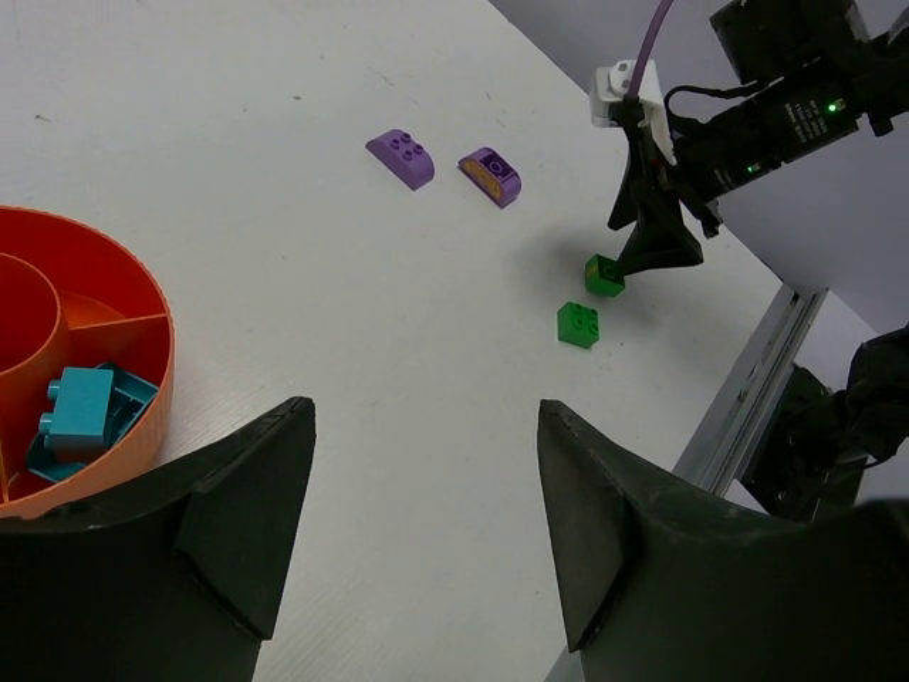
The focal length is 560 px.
If the photo were rotated 90 degrees clockwise, would the purple brick at (405,157) appear below or above the green lego at (578,323)?

above

Suppose a toss meant for the purple brick at (405,157) hit the green lego at (578,323) instead. Did it go wide to the right or left of the target, as seen by the camera?

right

If you read the image row by row starting at the top edge, which of the purple brick at (405,157) or the green lego at (578,323) comes up first?

the purple brick

